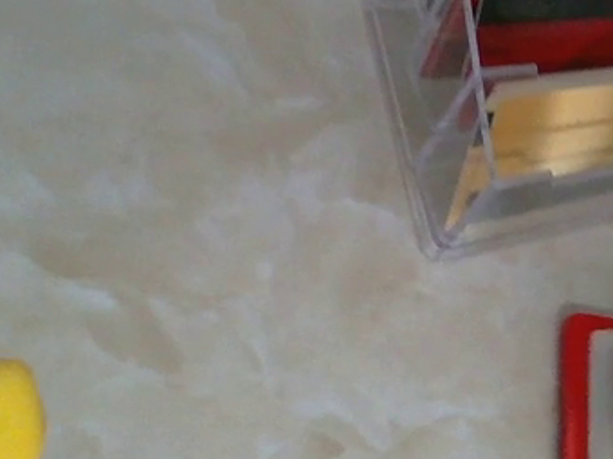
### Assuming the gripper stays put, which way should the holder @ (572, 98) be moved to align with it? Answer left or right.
Left

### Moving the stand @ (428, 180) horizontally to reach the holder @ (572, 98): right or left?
Right

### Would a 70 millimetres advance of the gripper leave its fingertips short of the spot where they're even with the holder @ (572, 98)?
Yes

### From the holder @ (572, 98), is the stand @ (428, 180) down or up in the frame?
Down

